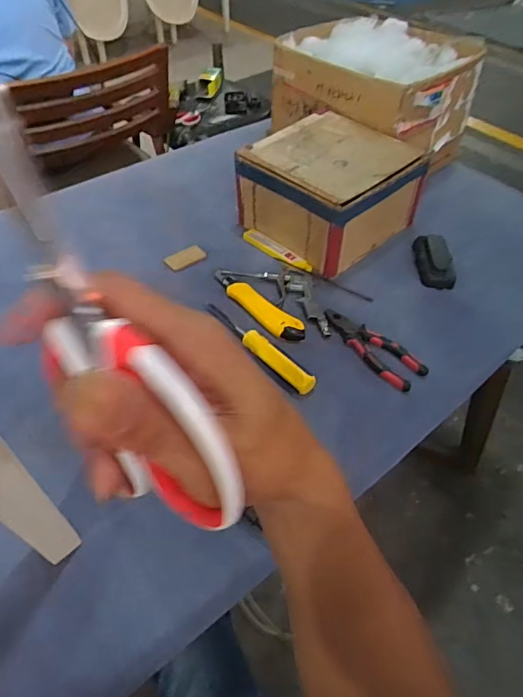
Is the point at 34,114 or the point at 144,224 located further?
the point at 34,114

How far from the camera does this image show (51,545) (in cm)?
47.1

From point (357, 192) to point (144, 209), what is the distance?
37.9cm

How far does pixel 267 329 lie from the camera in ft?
2.189

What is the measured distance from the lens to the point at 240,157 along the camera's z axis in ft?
2.440

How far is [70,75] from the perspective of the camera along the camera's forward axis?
123.2cm

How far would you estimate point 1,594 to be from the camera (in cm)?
45.0

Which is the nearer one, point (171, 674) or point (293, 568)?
point (293, 568)

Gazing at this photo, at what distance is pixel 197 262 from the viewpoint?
0.763m

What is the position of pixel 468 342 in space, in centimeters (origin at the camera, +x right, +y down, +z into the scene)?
(27.8, -0.8, 65.1)

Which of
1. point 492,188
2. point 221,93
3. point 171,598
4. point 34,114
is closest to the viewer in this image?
point 171,598

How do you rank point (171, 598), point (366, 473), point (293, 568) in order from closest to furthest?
point (293, 568)
point (171, 598)
point (366, 473)

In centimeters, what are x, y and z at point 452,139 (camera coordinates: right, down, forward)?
(36.7, -40.2, 93.6)

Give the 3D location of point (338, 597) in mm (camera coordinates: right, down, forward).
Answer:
(42, 136, 265)

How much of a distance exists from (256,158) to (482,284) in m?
0.417

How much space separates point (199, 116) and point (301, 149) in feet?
4.086

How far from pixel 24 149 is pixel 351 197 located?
1010 mm

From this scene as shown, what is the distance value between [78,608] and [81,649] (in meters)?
0.033

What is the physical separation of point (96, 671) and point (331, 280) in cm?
57.1

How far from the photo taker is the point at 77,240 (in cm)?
80.7

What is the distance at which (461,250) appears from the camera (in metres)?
0.890

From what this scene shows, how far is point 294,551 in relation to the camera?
0.257m

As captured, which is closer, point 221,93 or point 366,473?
point 366,473
